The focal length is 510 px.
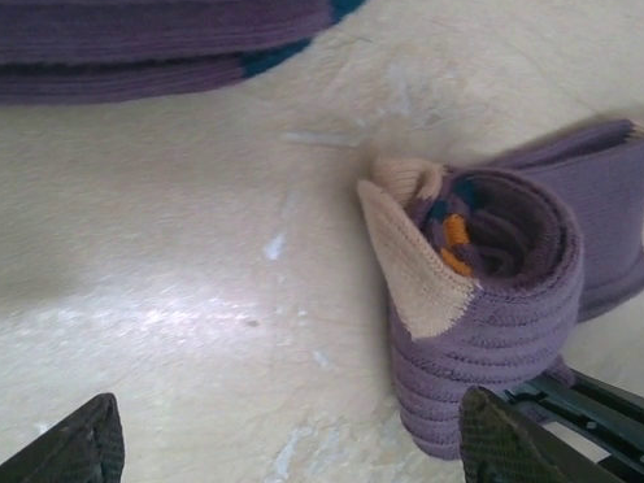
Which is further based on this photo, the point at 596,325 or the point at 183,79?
the point at 596,325

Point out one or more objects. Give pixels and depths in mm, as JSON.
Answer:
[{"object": "socks", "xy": [495, 283], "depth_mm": 130}]

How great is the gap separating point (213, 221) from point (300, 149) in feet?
0.10

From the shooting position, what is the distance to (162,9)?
0.10 meters

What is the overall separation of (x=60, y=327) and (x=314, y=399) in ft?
0.28

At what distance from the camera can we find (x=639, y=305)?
0.26 metres

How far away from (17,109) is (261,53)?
52 millimetres

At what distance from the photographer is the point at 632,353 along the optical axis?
276 mm

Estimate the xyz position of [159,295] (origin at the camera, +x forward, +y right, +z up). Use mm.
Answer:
(129, -43, -14)

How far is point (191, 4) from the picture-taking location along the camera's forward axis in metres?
0.10

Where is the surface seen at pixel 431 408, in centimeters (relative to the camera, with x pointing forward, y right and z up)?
(16.1, 3.4, -5.2)

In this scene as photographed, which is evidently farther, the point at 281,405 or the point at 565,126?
the point at 565,126

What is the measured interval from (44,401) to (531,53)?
17.9 cm

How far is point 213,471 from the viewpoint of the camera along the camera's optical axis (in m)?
0.16

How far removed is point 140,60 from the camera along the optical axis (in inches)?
3.83

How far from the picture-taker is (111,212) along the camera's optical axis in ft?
0.38

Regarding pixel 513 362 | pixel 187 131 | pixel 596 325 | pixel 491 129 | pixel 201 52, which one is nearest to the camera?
pixel 201 52

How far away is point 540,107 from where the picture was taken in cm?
18.1
